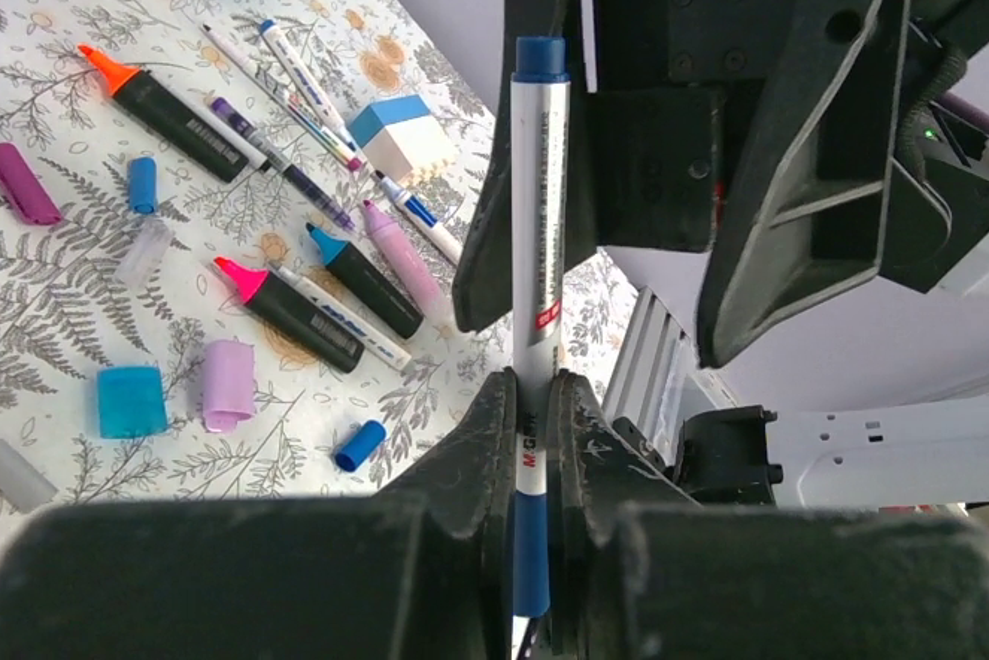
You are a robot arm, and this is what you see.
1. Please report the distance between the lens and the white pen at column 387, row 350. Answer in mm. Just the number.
417
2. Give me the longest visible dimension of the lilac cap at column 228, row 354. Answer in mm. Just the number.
46
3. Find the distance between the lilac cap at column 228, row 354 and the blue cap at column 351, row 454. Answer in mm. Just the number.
85
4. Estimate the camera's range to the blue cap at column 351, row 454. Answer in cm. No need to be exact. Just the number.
36
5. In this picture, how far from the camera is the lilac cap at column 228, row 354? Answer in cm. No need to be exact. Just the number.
33
